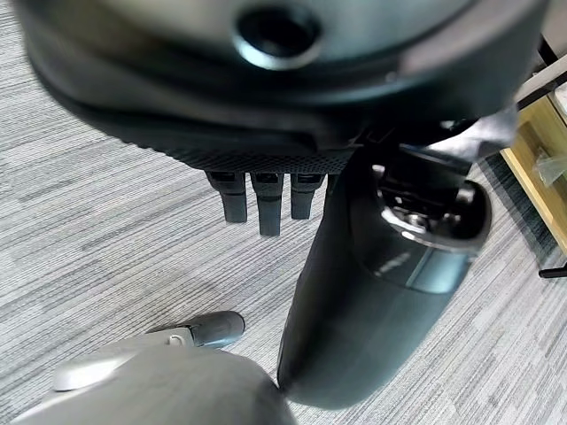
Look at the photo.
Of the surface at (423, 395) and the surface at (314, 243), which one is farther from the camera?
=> The surface at (423, 395).
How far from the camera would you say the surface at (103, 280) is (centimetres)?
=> Around 49.9 centimetres.
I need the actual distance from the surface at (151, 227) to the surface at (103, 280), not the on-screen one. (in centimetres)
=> Around 12.4 centimetres.
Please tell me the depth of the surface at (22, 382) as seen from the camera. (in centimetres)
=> Around 43.8 centimetres.
